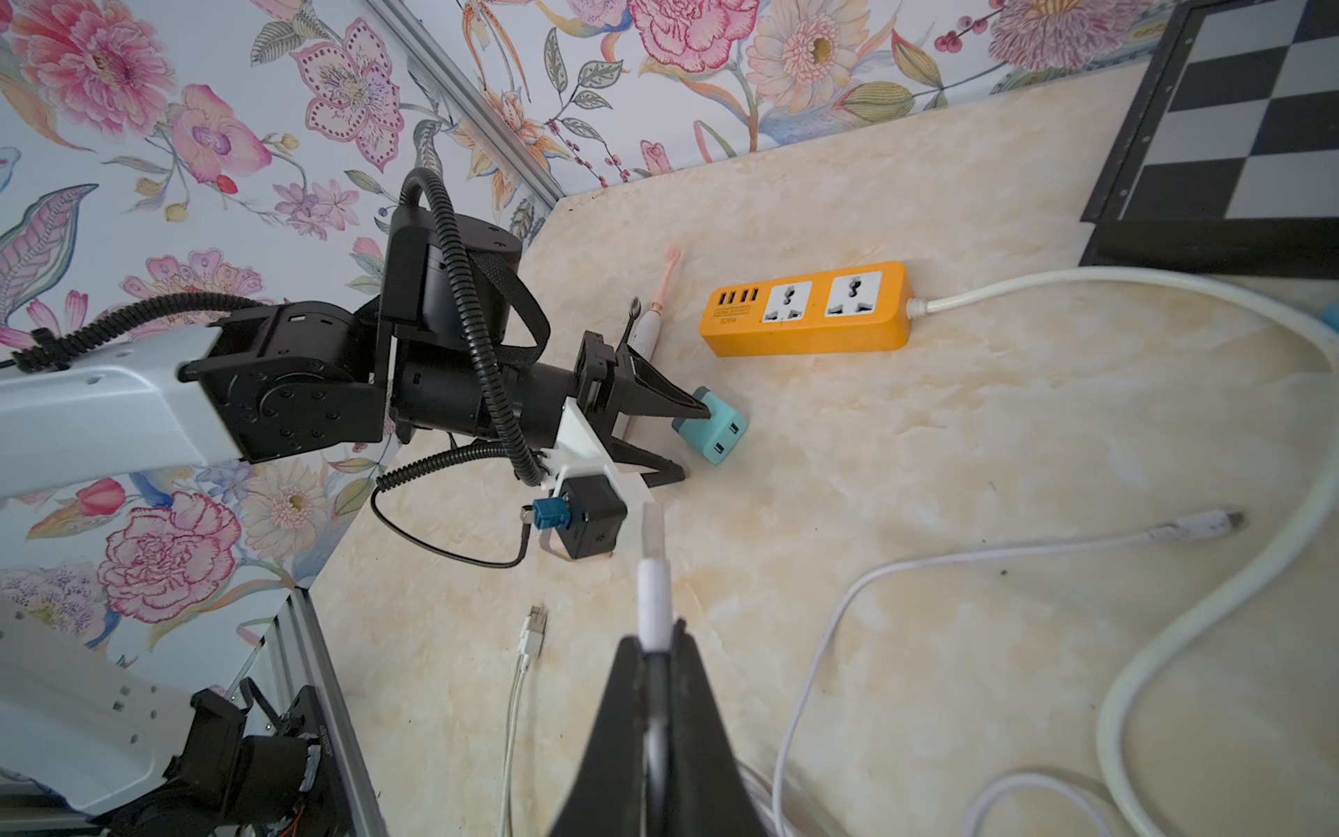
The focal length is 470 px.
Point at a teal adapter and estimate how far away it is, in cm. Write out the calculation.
Pixel: (713, 434)
Edges: (694, 447), (726, 403)
Apparent size = sqrt((726 - 694)**2 + (447 - 403)**2) = 54 px
Physical size ~ 3.9 cm
Depth = focal length * physical size / apparent size = 470 * 3.9 / 54 = 33.9 cm
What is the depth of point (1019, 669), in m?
0.21
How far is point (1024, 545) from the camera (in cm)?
23.2
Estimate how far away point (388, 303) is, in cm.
24.5
